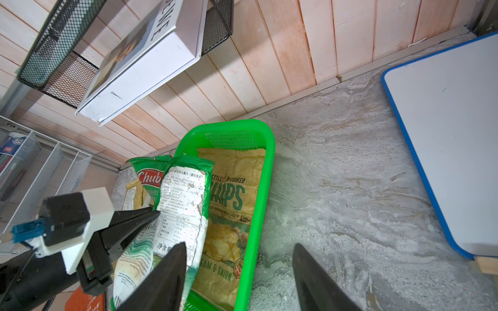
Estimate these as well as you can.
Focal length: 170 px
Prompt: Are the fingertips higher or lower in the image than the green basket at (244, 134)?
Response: lower

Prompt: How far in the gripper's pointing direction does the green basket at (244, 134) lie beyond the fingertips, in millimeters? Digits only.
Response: 291

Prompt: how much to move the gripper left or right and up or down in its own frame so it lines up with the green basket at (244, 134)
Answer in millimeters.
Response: right by 7, then down by 45

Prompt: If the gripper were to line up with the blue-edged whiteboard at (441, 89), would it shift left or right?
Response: right

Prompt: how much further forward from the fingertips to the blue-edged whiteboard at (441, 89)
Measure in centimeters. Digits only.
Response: 23.2

